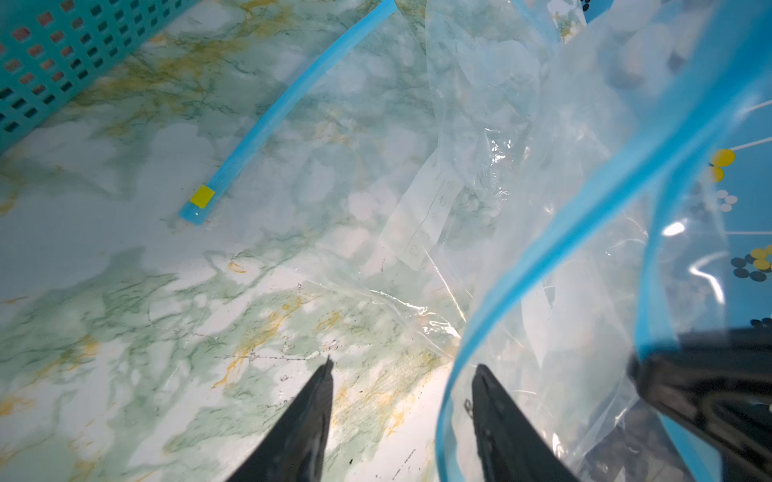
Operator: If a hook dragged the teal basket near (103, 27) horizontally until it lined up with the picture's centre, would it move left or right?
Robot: Right.
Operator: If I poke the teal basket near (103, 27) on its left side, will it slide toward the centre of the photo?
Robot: Yes.
